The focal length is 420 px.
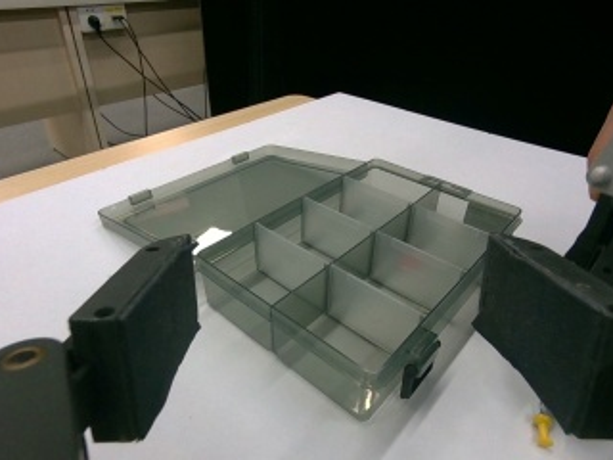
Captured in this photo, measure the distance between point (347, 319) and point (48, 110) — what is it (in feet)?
5.396

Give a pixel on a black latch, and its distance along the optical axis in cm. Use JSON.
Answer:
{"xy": [418, 363], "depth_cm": 20.2}

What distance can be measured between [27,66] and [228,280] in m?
1.578

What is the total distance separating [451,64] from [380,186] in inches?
28.79

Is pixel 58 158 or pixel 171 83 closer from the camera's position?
pixel 171 83

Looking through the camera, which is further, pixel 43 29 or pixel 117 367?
pixel 43 29

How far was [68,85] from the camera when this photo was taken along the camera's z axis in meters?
1.502

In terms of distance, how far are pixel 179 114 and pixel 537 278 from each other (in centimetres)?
227.4

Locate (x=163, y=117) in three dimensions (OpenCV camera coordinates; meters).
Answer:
(-0.733, -0.576, 2.131)

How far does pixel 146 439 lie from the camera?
196 mm

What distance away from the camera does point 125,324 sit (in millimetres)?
66

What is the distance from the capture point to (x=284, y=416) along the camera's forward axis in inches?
8.19

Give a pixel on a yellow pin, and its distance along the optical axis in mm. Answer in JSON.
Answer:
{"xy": [543, 430], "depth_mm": 203}

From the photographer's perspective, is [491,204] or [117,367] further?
[491,204]

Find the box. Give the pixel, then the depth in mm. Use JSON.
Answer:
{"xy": [332, 278], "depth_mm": 246}

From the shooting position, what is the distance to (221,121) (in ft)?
1.996

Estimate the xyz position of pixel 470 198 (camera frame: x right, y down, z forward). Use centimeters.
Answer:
(12.8, -2.5, 32.5)

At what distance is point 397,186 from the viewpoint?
352 millimetres

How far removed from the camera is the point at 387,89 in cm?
109.4

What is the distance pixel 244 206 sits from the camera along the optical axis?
0.376 m
